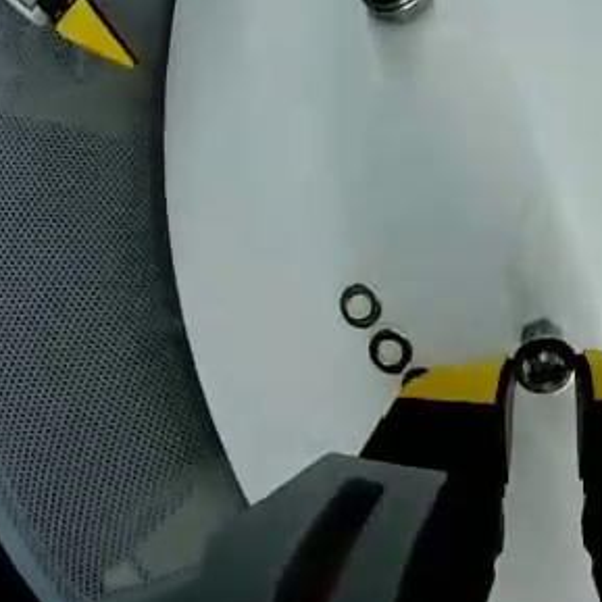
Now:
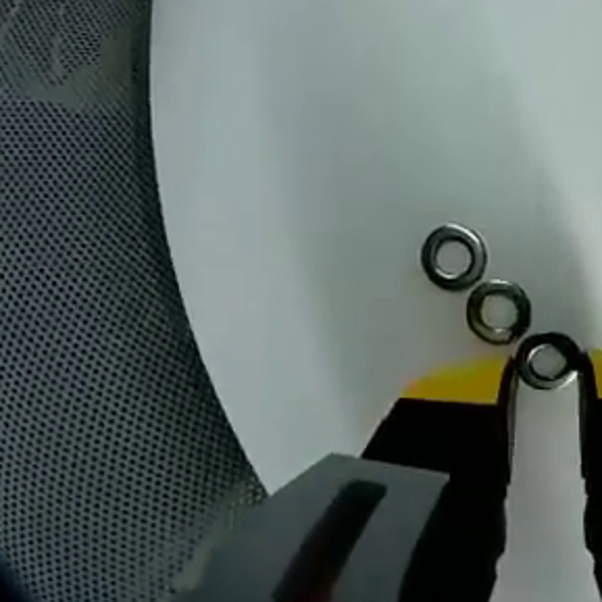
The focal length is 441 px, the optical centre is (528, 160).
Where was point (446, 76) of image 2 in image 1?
[370, 175]
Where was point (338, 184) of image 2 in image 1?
[292, 245]
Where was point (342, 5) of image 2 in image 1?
[304, 107]
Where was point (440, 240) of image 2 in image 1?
[354, 294]
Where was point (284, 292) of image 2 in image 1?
[252, 314]
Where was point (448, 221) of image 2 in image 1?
[361, 282]
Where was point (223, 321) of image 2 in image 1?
[209, 328]
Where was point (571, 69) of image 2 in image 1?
[459, 178]
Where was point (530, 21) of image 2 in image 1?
[434, 136]
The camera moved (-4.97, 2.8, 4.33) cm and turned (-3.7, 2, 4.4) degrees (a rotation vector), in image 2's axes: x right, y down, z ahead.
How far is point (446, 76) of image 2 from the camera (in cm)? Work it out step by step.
Match in image 1: (370, 175)
Lens distortion: too large to triangulate
Depth by eye: about 14.1 cm
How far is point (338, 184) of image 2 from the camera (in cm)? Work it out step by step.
Match in image 1: (292, 245)
Lens distortion: too large to triangulate
Depth by eye: about 13.3 cm
